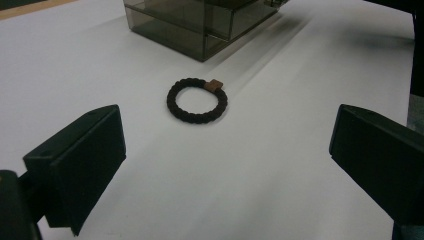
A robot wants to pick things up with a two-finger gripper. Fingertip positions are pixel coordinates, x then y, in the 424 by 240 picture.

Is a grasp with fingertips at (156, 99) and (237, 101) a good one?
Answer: Yes

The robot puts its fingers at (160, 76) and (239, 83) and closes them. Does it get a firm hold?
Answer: No

